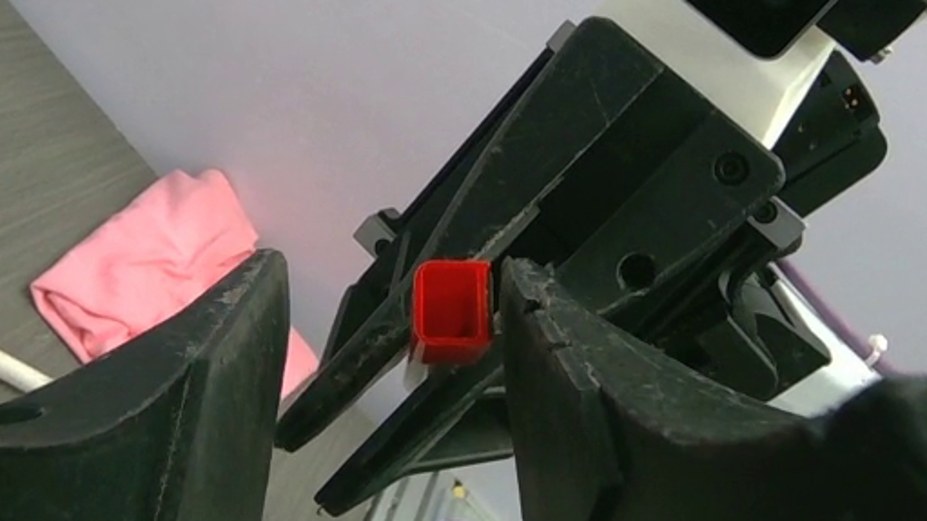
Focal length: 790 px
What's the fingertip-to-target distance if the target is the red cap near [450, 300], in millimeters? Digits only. 26
